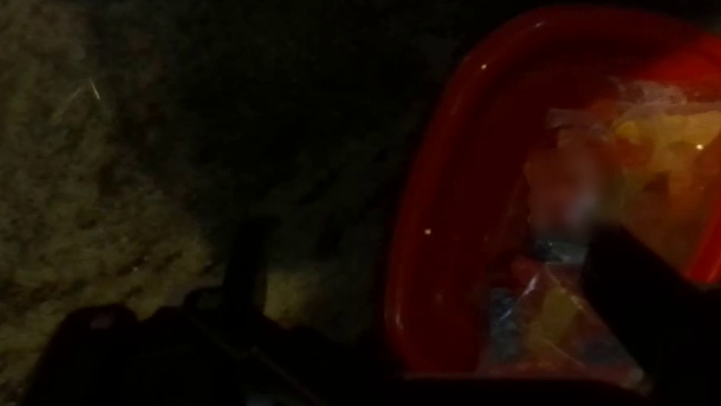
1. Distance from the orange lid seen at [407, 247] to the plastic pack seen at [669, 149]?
10.1 centimetres.
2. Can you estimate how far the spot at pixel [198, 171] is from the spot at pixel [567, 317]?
14.6 centimetres.
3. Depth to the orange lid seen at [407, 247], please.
21.3 centimetres.
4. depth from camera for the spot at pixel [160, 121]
17.5 centimetres.
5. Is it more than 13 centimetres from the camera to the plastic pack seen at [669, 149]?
Yes.
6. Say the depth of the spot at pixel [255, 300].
12.7 centimetres.
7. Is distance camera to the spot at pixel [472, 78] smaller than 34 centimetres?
Yes.
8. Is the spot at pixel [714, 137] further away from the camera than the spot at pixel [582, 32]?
Yes.
